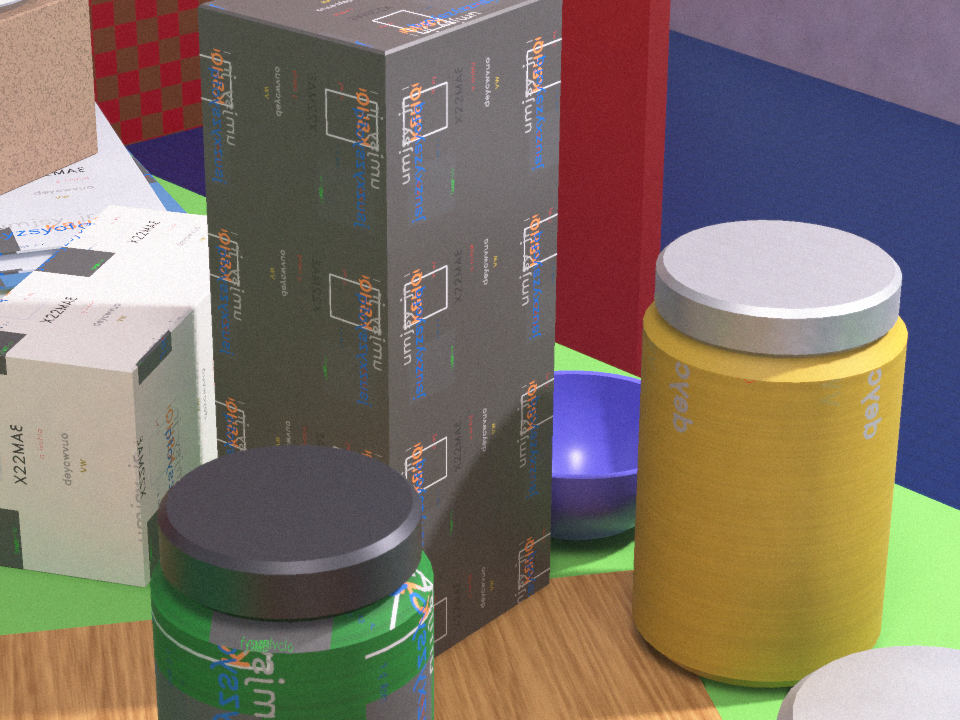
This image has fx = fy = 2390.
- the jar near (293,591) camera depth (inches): 20.1
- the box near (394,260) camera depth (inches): 25.8
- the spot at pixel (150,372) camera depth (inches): 29.3
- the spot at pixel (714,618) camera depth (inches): 27.5
